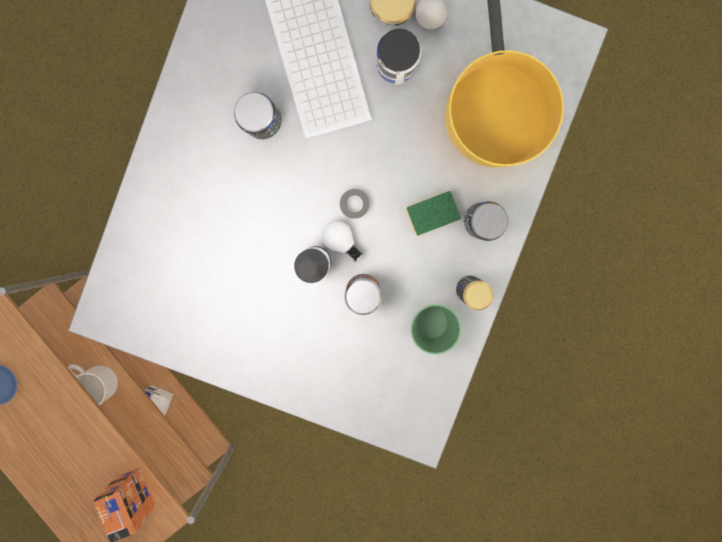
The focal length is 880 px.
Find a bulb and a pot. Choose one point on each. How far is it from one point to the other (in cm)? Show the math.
Bulb: pixel (340, 239), depth ~ 162.0 cm
Pot: pixel (504, 105), depth ~ 165.3 cm
Offset across the image ~ 39.6 cm
Depth offset = 165.3 - 162.0 = 3.3 cm
Distance = sqrt(offset across the image**2 + depth offset**2) = sqrt(39.6**2 + 3.3**2) = 39.7 cm
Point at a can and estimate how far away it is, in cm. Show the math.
Pixel: (362, 294)
Edge pixels: (363, 274), (363, 315)
Span in the image = 315 - 274 = 41 px
Real span ~ 7.2 cm
Distance = focal length * real span / span in the image = 880 * 7.2 / 41 = 154.5 cm
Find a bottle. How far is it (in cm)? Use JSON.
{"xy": [312, 264], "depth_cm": 144.6}
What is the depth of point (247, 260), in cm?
167.8
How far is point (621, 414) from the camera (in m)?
2.600
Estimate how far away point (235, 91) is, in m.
1.657
